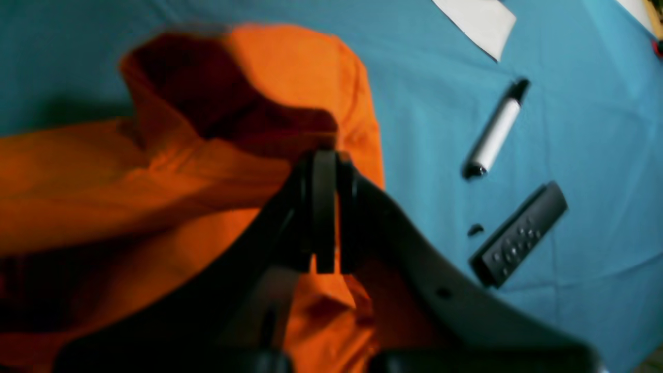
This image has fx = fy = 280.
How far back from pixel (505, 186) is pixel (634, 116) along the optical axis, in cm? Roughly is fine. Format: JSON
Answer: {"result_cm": 15}
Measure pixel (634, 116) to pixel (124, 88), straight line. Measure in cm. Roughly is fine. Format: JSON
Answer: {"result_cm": 71}
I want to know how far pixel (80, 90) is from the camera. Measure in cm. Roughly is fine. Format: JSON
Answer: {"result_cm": 17}
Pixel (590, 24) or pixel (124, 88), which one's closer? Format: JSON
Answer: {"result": "pixel (124, 88)"}
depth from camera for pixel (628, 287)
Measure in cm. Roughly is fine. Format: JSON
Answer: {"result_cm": 41}
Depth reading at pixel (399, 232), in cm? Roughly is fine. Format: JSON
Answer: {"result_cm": 7}
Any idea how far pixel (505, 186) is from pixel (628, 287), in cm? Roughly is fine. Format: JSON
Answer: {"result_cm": 30}
